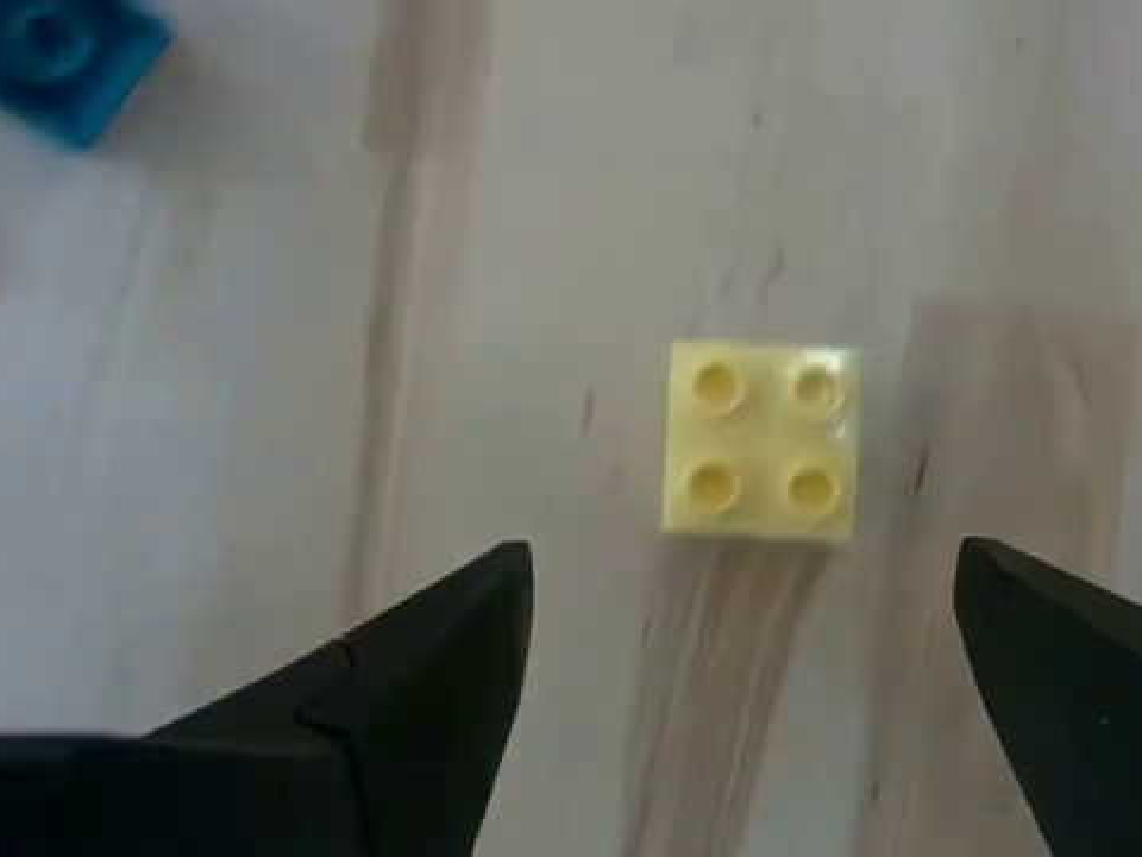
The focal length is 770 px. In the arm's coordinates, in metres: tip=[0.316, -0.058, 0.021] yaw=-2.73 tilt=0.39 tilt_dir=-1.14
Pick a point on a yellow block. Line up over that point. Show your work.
Yellow block: pixel (760, 441)
Where the gripper would land: (735, 545)
Offset right in the image ≈ 0.003 m
Offset up in the image ≈ 0.019 m
Image right, in the arm's axes = (cos(yaw), sin(yaw)) = (cos(-2.73), sin(-2.73)) = (-0.916, -0.400)
Image up, in the arm's axes = (-sin(yaw), cos(yaw)) = (0.400, -0.916)
Move = offset right × image right + offset up × image up = 0.003 × (-0.916, -0.400) + 0.019 × (0.400, -0.916) = (0.005, -0.019) m
Target = tip + move = (0.316, -0.058) + (0.005, -0.019) = (0.321, -0.077) m
Length of the move = √(0.005² + (-0.019)²) = 0.01965 m
Lined up to begin with (within 0.02 m)? 0.01965 < 0.02, so yes
